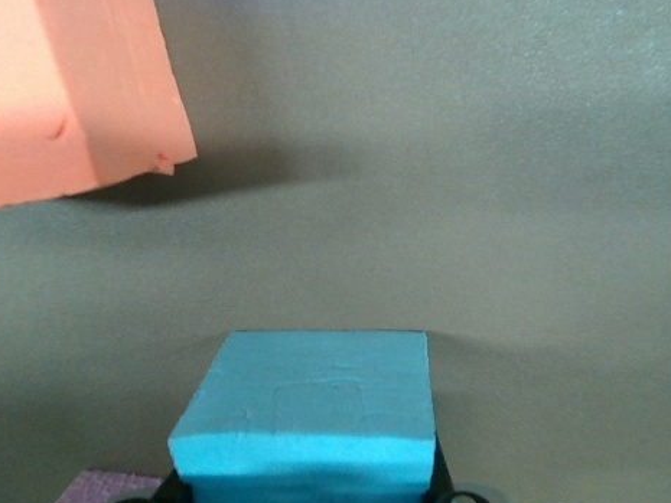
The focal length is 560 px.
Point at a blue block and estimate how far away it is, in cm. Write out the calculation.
Pixel: (300, 443)
Edges: (175, 461), (432, 461)
Size in the image = 432 − 175 = 257 px
Real size ≈ 5.6 cm
Depth = focal length × real size ÷ size in the image = 560 × 5.6 ÷ 257 = 12.2 cm
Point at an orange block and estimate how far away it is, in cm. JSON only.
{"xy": [35, 90], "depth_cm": 10.3}
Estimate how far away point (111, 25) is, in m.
0.13
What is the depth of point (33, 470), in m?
0.20
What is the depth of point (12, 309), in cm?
18.0
